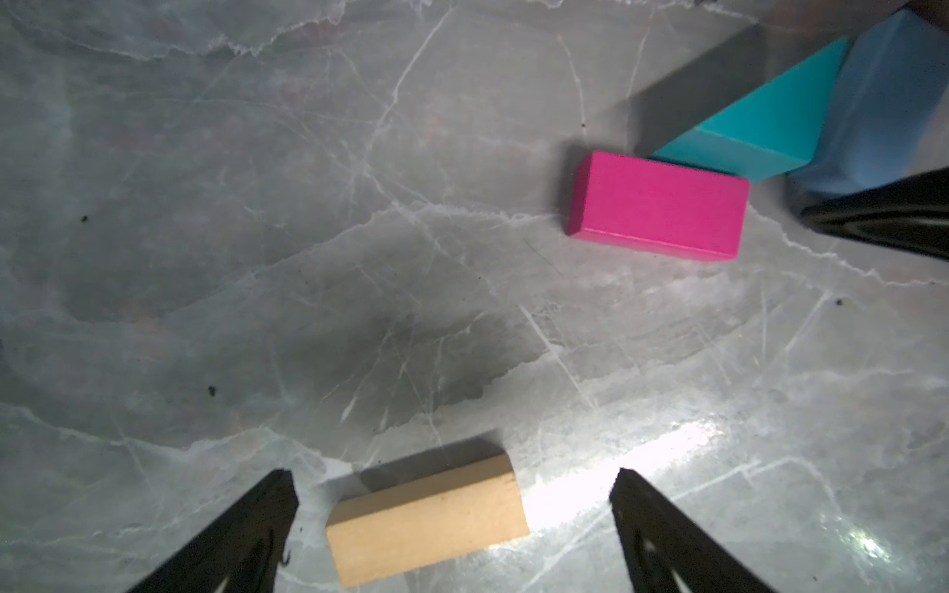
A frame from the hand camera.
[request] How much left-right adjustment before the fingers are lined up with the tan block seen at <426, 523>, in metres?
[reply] left: 0.014 metres
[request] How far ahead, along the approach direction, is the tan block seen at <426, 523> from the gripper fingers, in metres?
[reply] about 0.015 metres
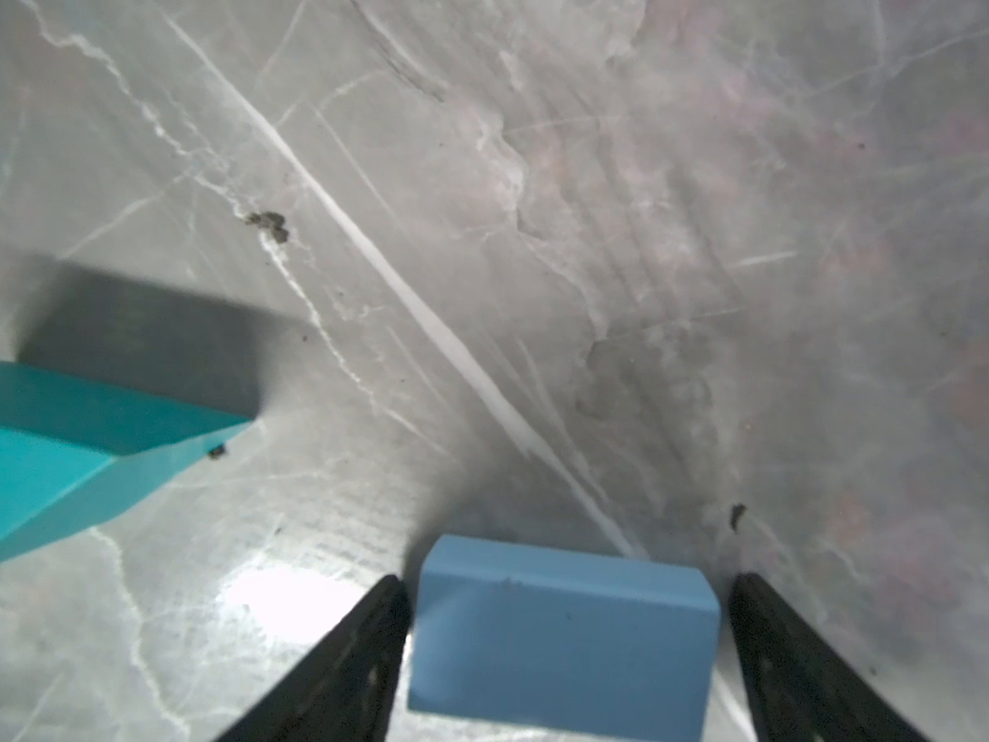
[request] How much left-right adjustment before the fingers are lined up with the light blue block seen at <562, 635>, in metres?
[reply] left: 0.002 metres
